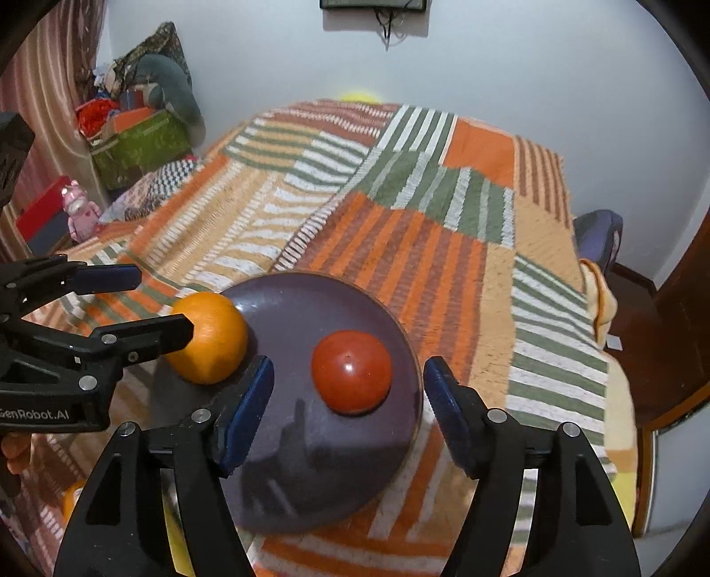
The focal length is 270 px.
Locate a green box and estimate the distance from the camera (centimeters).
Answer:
(142, 142), 90.2 centimeters

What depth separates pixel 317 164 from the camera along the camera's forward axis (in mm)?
333

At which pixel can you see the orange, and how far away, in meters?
[209,337], 0.156 meters

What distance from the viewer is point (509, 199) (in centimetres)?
30.9

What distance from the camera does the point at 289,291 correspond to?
21.6 cm

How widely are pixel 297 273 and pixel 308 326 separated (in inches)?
1.84

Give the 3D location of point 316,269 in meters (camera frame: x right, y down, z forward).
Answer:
(-0.028, -0.023, 0.248)

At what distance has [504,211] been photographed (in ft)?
0.974

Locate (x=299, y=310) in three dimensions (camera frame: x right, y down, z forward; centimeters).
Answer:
(-3.6, 1.2, 20.9)

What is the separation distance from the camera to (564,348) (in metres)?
0.189

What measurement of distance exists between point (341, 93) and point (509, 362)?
3.928ft

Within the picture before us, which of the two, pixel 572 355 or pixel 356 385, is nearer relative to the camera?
pixel 356 385

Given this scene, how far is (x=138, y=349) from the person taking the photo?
0.087 metres

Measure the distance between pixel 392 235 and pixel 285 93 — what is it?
116.0 cm

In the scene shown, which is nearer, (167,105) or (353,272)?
(353,272)

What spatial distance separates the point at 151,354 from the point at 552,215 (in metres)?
0.471

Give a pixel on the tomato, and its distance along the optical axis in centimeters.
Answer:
(351, 373), 14.3 centimeters

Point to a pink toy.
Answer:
(80, 209)

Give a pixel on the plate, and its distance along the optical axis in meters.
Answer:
(306, 306), 0.210 meters

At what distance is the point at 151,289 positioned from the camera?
244mm

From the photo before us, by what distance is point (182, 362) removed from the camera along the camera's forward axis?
153mm

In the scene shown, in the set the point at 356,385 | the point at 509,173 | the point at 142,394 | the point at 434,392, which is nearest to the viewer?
the point at 434,392
